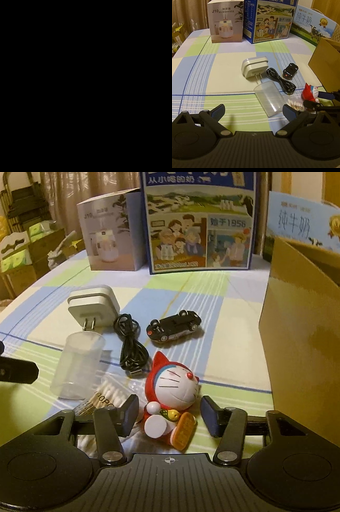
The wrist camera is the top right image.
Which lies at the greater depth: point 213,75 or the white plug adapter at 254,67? Point 213,75.
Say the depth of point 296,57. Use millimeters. 353 mm.
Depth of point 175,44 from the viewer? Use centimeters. 61.6 cm.
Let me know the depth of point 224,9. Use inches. 9.8 in.
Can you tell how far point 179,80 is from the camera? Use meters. 0.229 m.
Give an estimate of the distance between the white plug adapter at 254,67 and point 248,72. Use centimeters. 2.0 cm.
